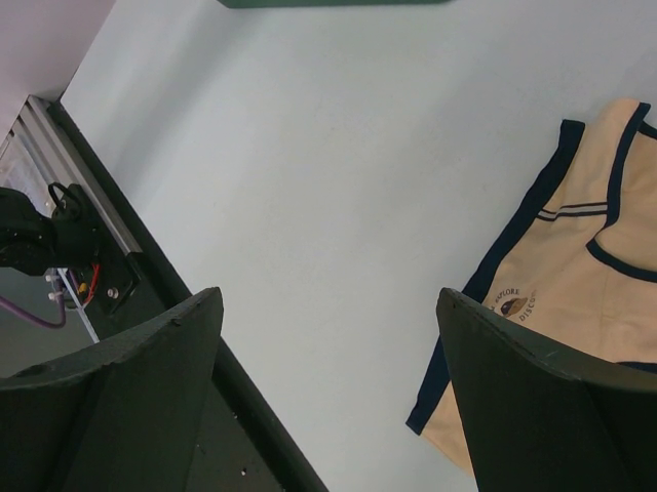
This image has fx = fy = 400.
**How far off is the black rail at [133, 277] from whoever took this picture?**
19.9 inches

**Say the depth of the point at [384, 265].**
14.6 inches

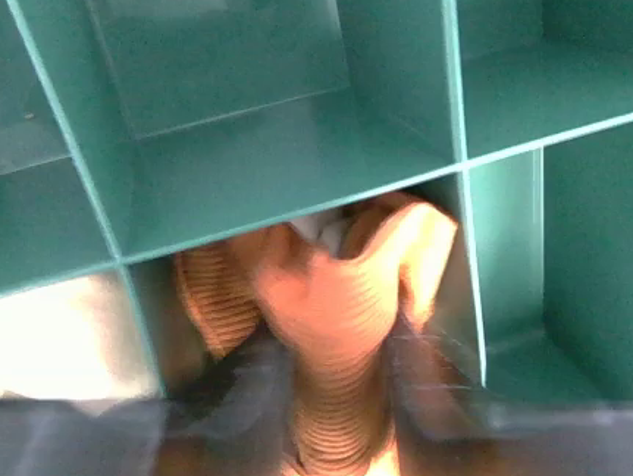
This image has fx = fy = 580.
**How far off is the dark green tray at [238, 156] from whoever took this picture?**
4.8 inches

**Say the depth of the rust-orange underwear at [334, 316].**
4.0 inches

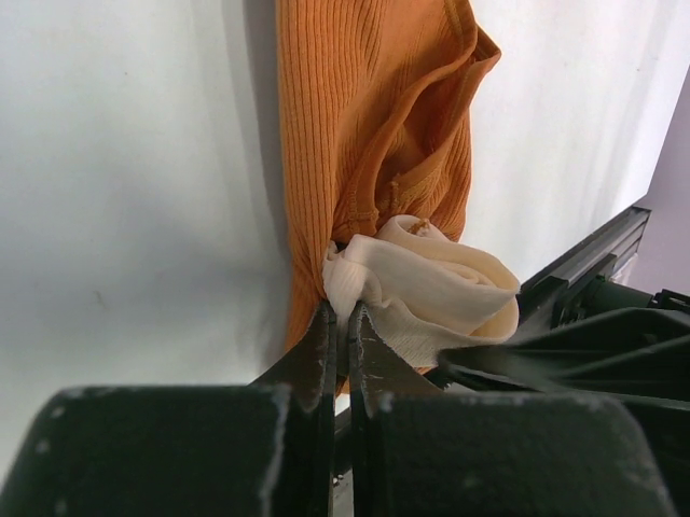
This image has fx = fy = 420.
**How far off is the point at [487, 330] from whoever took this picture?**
5.9 inches

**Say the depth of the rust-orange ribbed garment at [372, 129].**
5.7 inches

